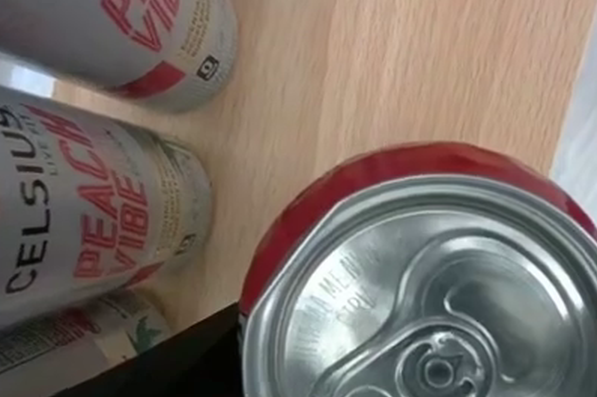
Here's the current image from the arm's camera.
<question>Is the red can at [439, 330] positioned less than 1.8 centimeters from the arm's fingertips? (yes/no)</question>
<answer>No.</answer>
